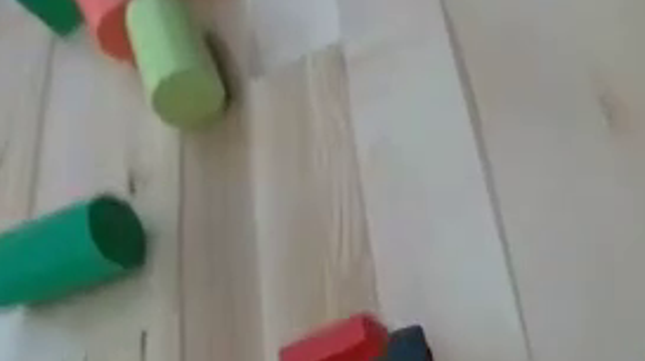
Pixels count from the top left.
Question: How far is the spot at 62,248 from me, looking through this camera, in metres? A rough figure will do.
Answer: 0.30 m.

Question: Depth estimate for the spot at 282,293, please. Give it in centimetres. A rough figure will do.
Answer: 27 cm.

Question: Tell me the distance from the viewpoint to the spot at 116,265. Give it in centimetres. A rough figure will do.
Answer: 30 cm.

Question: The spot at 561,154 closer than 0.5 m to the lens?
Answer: Yes.

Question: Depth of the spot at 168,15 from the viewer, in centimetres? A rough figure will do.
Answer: 34 cm.

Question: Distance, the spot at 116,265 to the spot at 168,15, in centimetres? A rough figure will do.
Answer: 11 cm.

